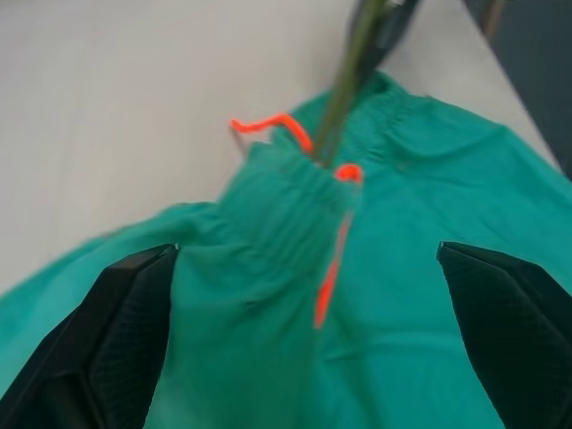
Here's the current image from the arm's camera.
1. How far does the camera sit from the spot at pixel x=545, y=336? Round it.
The z-distance from the camera to the spot at pixel x=545, y=336 is 6 centimeters.
2. How far does the camera sit from the spot at pixel x=316, y=107? Round it.
The z-distance from the camera to the spot at pixel x=316, y=107 is 30 centimeters.
3. How far does the camera sit from the spot at pixel x=273, y=137? Round it.
The z-distance from the camera to the spot at pixel x=273, y=137 is 29 centimeters.
4. How far does the camera sit from the spot at pixel x=103, y=309? Round it.
The z-distance from the camera to the spot at pixel x=103, y=309 is 7 centimeters.
5. How far does the camera sit from the spot at pixel x=545, y=363? Round it.
The z-distance from the camera to the spot at pixel x=545, y=363 is 6 centimeters.
6. How far does the camera sit from the spot at pixel x=488, y=127? Round it.
The z-distance from the camera to the spot at pixel x=488, y=127 is 26 centimeters.
7. Can you estimate how far the spot at pixel x=488, y=127 is from the spot at pixel x=273, y=137? Round it.
The estimated distance from the spot at pixel x=488, y=127 to the spot at pixel x=273, y=137 is 15 centimeters.
